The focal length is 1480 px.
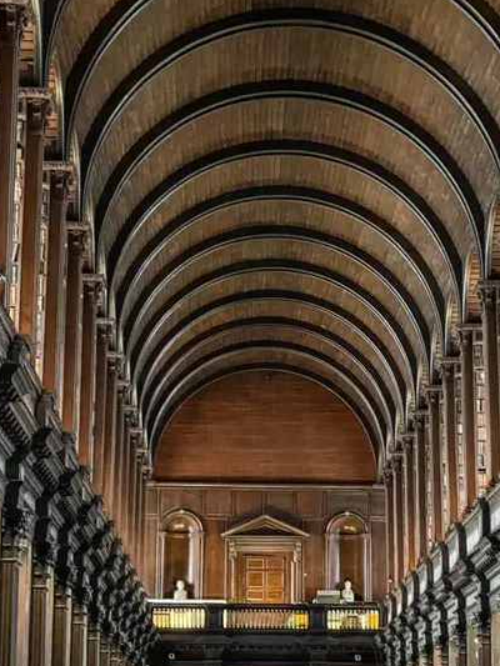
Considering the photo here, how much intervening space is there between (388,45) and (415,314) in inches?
438

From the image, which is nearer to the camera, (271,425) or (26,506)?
(26,506)

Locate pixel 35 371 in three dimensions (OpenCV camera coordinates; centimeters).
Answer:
(-293, 53, 2025)

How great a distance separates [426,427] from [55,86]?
1795 cm

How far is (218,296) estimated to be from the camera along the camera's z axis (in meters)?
44.0

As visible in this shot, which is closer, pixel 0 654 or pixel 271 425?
pixel 0 654

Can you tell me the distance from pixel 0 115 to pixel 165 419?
102 feet

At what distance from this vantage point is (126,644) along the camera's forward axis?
1429 inches

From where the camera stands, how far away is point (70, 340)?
86.7ft

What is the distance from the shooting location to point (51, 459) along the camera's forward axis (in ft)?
68.7

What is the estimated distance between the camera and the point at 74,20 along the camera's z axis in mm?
23779

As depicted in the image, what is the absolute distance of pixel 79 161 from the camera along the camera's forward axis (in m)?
26.3

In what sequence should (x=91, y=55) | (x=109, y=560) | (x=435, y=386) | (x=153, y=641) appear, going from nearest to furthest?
(x=91, y=55), (x=109, y=560), (x=435, y=386), (x=153, y=641)

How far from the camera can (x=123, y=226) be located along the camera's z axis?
3276 cm

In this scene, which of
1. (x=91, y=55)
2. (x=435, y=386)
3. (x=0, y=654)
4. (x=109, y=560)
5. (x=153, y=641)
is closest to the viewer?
(x=0, y=654)

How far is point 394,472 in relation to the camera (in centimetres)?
4539

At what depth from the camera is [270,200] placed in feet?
121

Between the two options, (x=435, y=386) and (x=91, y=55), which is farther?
(x=435, y=386)

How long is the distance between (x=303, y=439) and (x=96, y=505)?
73.8 feet

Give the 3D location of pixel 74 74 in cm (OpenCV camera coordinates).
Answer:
(-287, -422, 2432)

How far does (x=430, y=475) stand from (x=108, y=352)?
884 centimetres

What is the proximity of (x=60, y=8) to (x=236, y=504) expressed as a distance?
29.1 metres

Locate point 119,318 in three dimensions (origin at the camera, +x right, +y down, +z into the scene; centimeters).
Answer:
(-312, -36, 3543)
